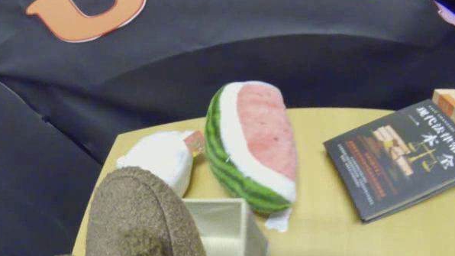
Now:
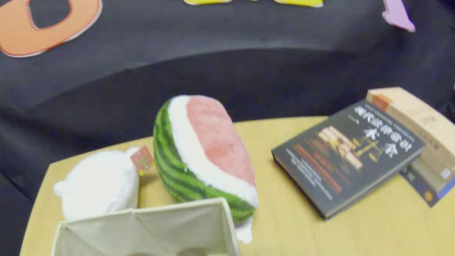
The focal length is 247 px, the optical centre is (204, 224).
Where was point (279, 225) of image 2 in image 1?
[316, 220]
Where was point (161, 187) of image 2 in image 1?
[210, 169]
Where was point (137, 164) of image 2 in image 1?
[191, 147]
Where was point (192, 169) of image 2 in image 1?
[233, 160]
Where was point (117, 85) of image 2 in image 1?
[178, 66]
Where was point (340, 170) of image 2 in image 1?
[388, 174]
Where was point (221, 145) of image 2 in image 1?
[265, 139]
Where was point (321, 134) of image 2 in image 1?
[376, 133]
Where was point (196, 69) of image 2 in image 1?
[256, 52]
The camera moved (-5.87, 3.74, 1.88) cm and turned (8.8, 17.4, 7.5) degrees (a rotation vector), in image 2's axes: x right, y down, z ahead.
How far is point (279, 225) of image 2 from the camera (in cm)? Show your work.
Match in image 1: (316, 220)
Lens distortion: too large to triangulate
Depth ~ 39.9 cm
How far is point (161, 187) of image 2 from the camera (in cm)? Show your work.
Match in image 1: (210, 169)
Lens distortion: too large to triangulate
Depth ~ 48.0 cm
